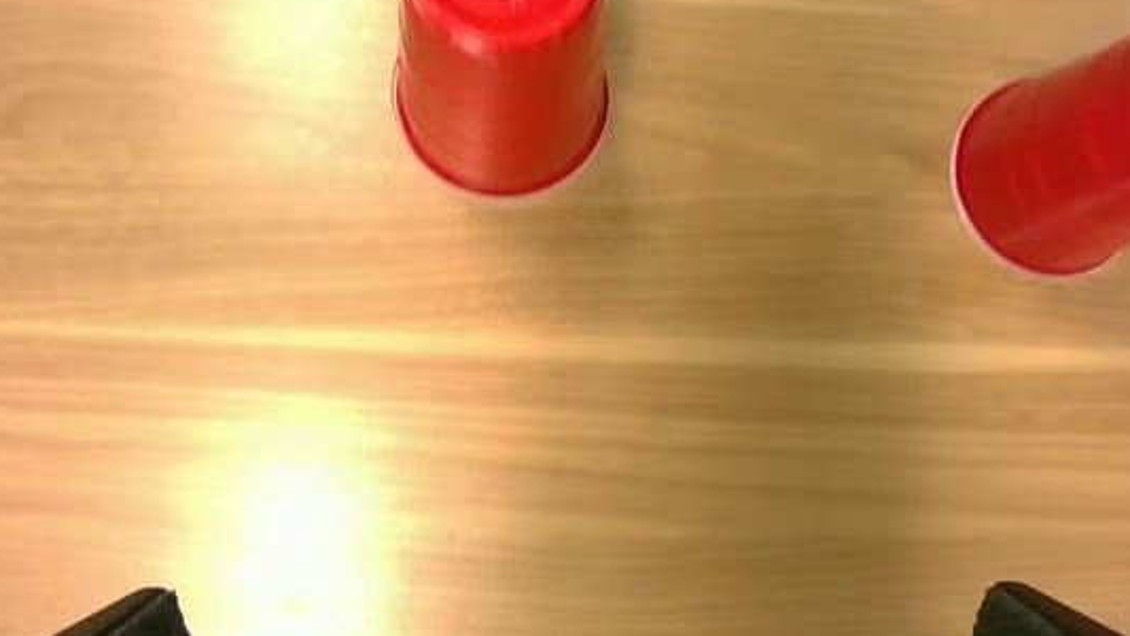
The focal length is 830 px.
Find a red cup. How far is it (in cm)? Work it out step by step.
Location: (503, 94)
Edge pixels: (401, 28), (601, 28)
Apparent span = 601 - 401 = 200 px
True span: about 6.6 cm
Distance from the camera = focal length * true span / apparent span = 830 * 6.6 / 200 = 27.4 cm
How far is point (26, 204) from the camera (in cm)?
34.4
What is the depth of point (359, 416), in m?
0.351
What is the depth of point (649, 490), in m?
0.360
